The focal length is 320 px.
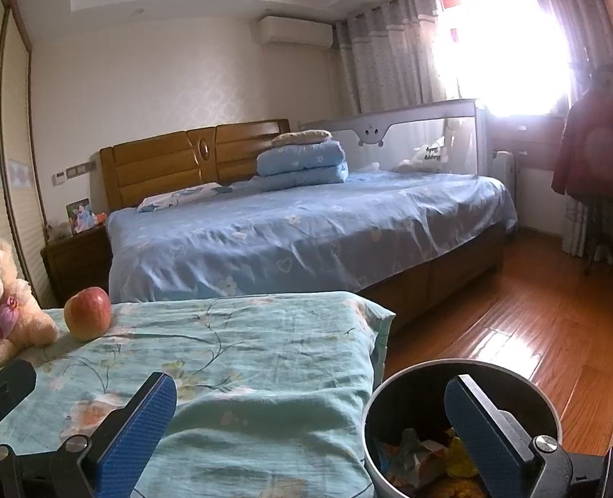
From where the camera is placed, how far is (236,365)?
0.346 meters

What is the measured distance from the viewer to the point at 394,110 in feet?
6.671

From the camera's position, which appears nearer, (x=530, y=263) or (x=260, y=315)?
(x=260, y=315)

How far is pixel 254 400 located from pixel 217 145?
268.7cm

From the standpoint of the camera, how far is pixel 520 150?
6.574ft

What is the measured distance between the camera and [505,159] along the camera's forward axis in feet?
6.061

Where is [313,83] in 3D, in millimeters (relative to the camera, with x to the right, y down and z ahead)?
(70, -1789, 3150)

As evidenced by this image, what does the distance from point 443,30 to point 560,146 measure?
4.674ft

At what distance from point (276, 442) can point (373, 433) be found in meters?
0.103

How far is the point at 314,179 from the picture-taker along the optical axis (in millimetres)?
1877

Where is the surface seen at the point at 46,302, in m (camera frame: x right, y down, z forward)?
(-1.687, 0.292, 1.555)

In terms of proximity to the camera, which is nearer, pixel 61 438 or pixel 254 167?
pixel 61 438

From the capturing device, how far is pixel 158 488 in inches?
7.22

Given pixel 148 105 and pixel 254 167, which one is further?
pixel 254 167

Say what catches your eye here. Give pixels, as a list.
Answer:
- bin [459, 451]

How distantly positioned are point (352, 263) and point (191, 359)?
583 mm

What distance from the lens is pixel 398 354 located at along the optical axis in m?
1.058

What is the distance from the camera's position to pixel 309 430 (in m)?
0.239
